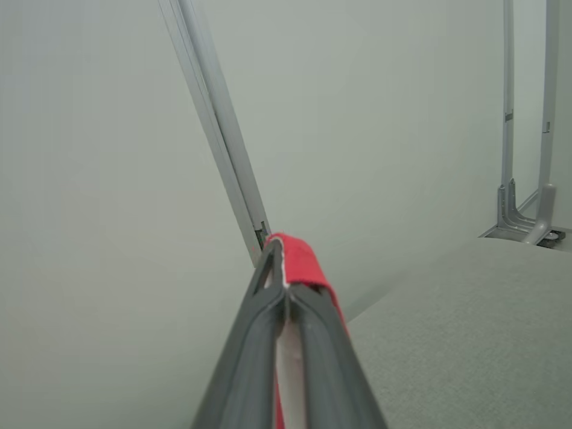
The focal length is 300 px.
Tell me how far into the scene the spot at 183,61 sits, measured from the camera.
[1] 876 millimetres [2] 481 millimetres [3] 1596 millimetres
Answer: [2] 481 millimetres
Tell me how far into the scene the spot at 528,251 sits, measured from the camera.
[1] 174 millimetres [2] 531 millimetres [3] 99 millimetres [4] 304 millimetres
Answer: [2] 531 millimetres
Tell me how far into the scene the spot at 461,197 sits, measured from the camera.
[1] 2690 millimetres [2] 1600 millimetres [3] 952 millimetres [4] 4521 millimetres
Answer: [3] 952 millimetres
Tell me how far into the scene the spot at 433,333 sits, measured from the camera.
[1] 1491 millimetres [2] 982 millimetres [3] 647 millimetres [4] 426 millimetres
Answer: [4] 426 millimetres
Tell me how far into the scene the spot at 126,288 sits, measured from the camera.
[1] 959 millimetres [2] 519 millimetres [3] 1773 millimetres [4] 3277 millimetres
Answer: [2] 519 millimetres
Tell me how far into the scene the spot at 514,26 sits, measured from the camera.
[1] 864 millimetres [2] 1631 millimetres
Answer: [1] 864 millimetres
